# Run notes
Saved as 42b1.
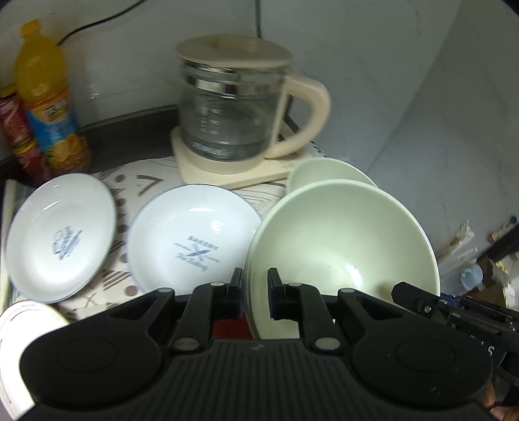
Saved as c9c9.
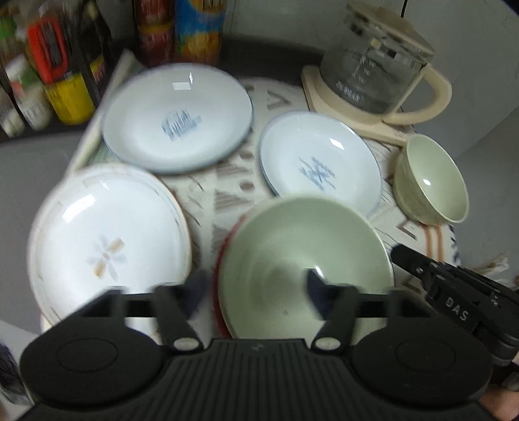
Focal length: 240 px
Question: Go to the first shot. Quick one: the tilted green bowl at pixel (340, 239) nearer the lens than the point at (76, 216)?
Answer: yep

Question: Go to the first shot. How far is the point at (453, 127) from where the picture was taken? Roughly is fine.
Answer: 58 cm

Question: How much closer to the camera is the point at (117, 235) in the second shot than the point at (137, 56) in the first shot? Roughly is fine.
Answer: 6 cm

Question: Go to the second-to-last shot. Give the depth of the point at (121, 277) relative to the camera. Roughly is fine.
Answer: 27 cm

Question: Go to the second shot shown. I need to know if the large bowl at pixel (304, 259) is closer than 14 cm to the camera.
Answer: nope

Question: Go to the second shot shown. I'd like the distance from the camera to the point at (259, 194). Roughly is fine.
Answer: 29 cm

